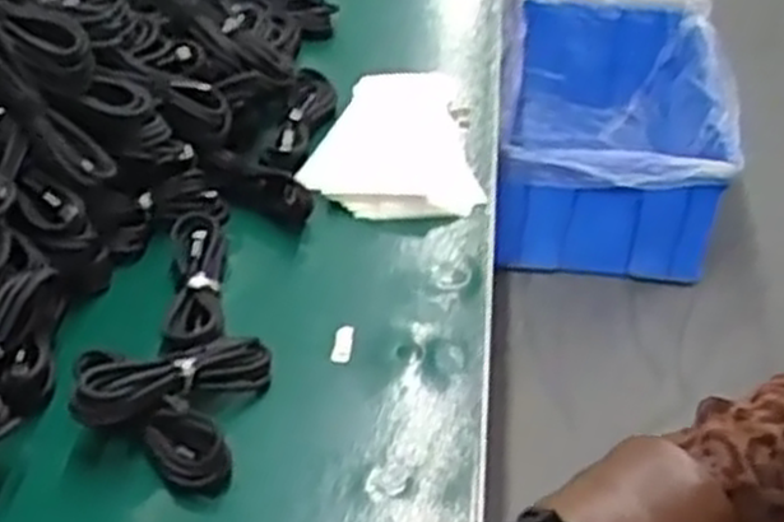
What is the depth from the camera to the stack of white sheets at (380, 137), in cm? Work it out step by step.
Opposite edges: (296, 180), (478, 180)
Real size across the line of sight ≈ 13.4 cm
Size in pixels = 478 − 296 = 182 px
Focal length ≈ 1020 px
Depth = focal length × real size ÷ size in pixels = 1020 × 13.4 ÷ 182 = 75.1 cm
